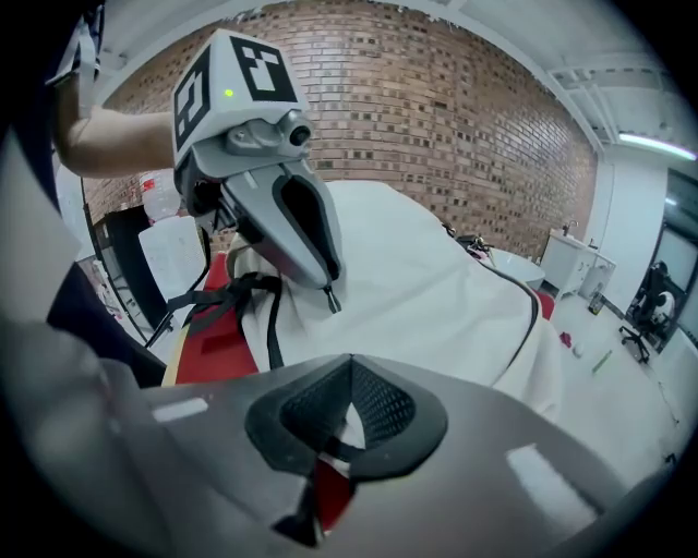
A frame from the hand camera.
Taking depth into account, the surface at (209, 358) and the surface at (280, 181) are 222 mm apart.
The surface at (280, 264) lies at roughly 112 mm from the camera.
Comparing how far the surface at (209, 358) and the surface at (280, 181) are from the camera, the farther is the surface at (209, 358).
